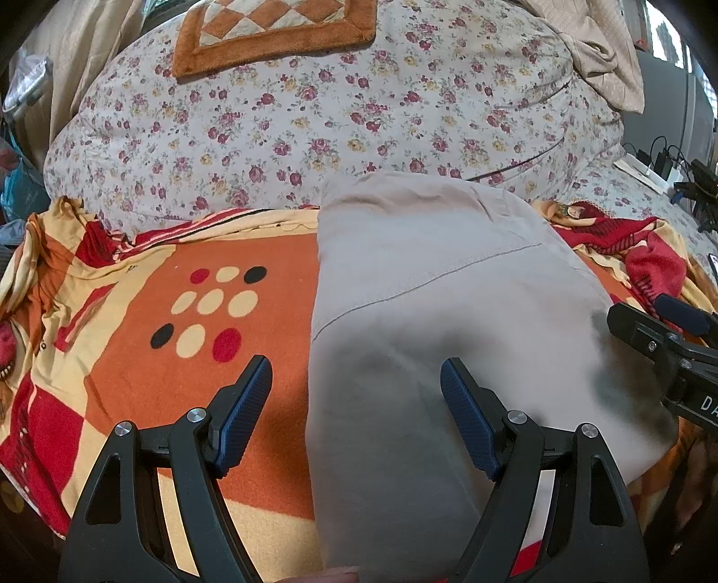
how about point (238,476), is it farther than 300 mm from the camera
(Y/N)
N.
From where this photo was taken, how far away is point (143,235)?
Looks like 391 mm.
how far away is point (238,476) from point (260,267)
Around 218 mm.
